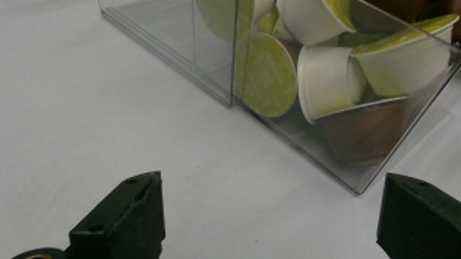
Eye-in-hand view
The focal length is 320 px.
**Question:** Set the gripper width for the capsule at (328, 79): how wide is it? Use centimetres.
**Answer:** 5.2 centimetres

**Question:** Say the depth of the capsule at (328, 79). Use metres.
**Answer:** 0.233 metres

